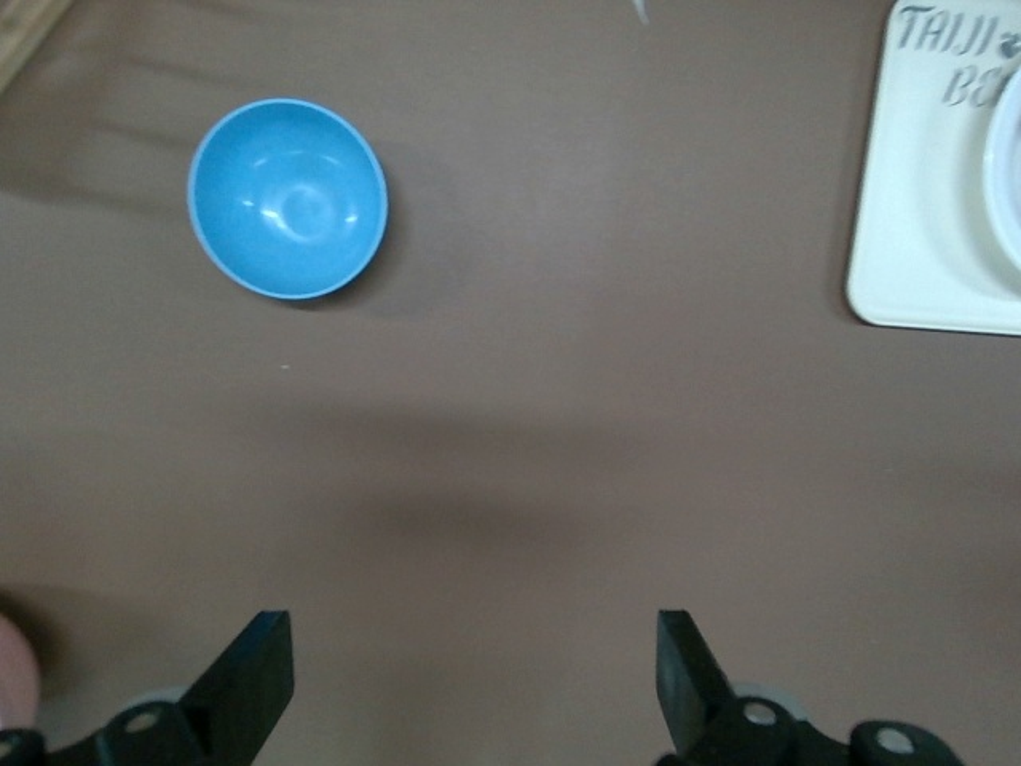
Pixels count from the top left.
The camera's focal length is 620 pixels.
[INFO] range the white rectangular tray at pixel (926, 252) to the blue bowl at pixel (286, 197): 513 mm
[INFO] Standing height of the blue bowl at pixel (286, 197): 47 mm
